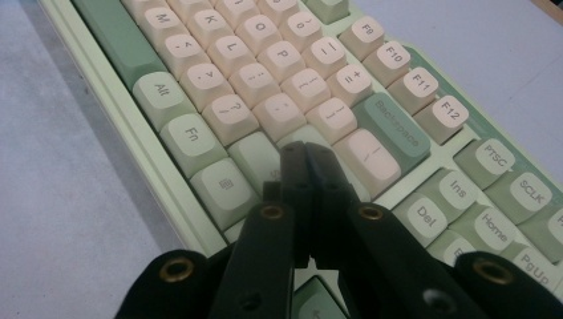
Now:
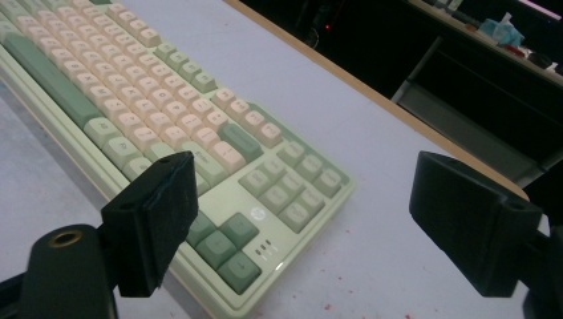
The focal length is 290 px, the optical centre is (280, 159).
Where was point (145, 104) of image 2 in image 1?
[232, 45]
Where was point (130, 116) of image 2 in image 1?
[207, 70]
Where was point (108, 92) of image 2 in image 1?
[173, 20]
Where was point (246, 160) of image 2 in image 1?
[402, 170]
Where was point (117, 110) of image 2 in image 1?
[186, 58]
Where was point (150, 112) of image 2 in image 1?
[240, 62]
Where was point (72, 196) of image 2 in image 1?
[117, 206]
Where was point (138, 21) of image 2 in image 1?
out of view
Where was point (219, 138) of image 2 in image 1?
[356, 123]
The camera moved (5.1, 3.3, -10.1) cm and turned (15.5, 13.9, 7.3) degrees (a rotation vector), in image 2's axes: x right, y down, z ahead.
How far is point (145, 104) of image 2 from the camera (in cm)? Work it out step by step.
In image 1: (232, 45)
Lens distortion: small
Corrected for the turn = (232, 45) rotated by (-15.5, -13.9, -7.3) degrees = (151, 135)
Disparity in y = 135 - 104 = 31 px
Pixels from centre = 135 - 159 = -24 px
Depth = (focal length * move down - pixels from centre * move ahead) / disparity = (290 * 3.3 - (-24) * (-10.1)) / 31 = (957 - 242.4) / 31 = 714.6 / 31 = 23.1 cm
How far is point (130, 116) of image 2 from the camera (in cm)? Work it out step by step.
In image 1: (207, 70)
Lens distortion: small
Corrected for the turn = (207, 70) rotated by (-15.5, -13.9, -7.3) degrees = (124, 162)
Disparity in y = 162 - 116 = 46 px
Pixels from centre = 162 - 159 = 3 px
Depth = (focal length * move down - pixels from centre * move ahead) / disparity = (290 * 3.3 - 3 * (-10.1)) / 46 = (957 - (-30.3)) / 46 = 987.3 / 46 = 21.5 cm
